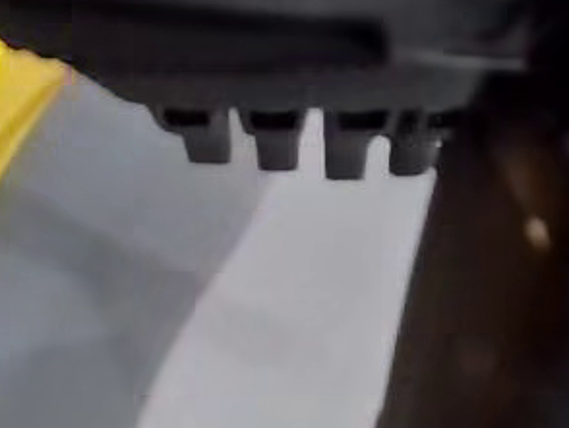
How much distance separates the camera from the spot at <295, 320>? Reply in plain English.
About 65.3 centimeters.
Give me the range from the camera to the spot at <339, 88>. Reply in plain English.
6.4 centimeters or so.
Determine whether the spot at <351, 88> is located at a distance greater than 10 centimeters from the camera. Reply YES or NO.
NO
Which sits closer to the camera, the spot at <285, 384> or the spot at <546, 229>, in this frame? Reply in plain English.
The spot at <546, 229> is nearer the lens.
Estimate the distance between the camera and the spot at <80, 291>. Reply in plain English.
62.6 centimeters.
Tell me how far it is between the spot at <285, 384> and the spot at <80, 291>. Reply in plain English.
That's roughly 25.0 centimeters.
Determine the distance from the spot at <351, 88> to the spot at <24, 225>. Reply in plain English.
About 63.8 centimeters, straight-line.
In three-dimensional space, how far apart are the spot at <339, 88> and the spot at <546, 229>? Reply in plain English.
Just about 2.7 centimeters.
